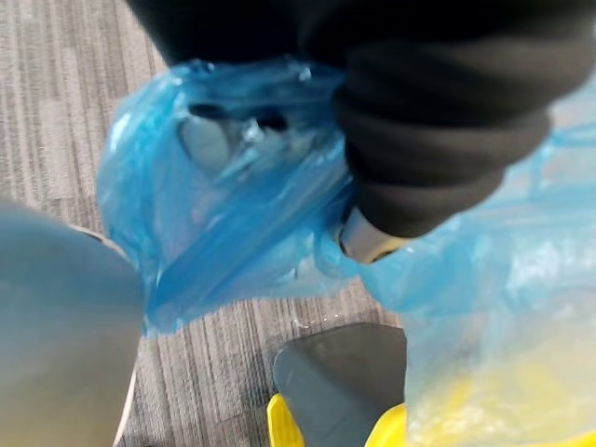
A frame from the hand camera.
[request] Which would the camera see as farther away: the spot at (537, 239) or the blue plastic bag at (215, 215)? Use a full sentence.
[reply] Of the spot at (537, 239) and the blue plastic bag at (215, 215), the camera is farther from the spot at (537, 239).
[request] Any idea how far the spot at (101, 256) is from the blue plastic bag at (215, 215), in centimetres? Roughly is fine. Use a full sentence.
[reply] The blue plastic bag at (215, 215) lies at a distance from the spot at (101, 256) of about 7 centimetres.
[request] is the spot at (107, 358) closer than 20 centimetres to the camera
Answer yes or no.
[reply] Yes
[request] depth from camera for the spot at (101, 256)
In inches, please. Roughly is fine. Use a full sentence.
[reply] In camera coordinates, the spot at (101, 256) has a depth of 5 inches.
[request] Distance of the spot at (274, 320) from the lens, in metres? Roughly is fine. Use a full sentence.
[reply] Along the camera's viewing axis, the spot at (274, 320) is 0.58 metres out.
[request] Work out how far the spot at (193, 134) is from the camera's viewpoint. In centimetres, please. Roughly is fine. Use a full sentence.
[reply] The estimated depth of the spot at (193, 134) from the camera is 8 centimetres.
